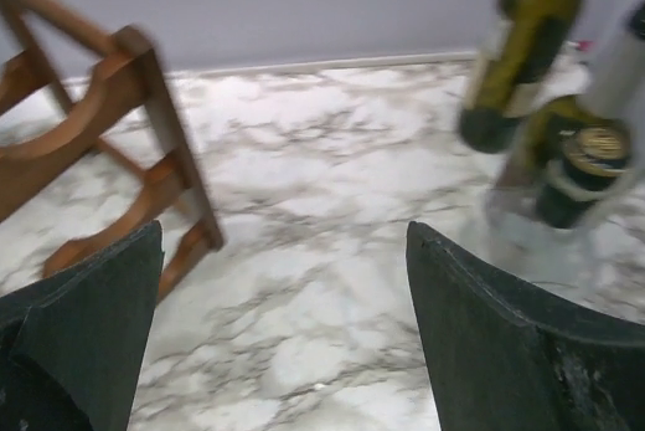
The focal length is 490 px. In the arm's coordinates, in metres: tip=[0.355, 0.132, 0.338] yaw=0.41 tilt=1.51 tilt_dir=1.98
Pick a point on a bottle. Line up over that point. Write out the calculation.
Bottle: pixel (538, 1)
Going straight down, the gripper lands at: (315, 426)
Error right in the picture: about 0.204 m
Error up in the picture: about 0.286 m
Picture right, in the arm's axes = (cos(yaw), sin(yaw)) = (cos(0.41), sin(0.41)) = (0.917, 0.399)
Picture up, in the arm's axes = (-sin(yaw), cos(yaw)) = (-0.399, 0.917)
Move = error right * picture right + error up * picture up = 0.204 * (0.917, 0.399) + 0.286 * (-0.399, 0.917) = (0.073, 0.344) m
New position = tip + move = (0.355, 0.132) + (0.073, 0.344) = (0.428, 0.476) m
Length of the move = sqrt(0.073^2 + 0.344^2) = 0.352 m
Lined up before moving (within 0.02 m)? 0.352 >= 0.02, so no
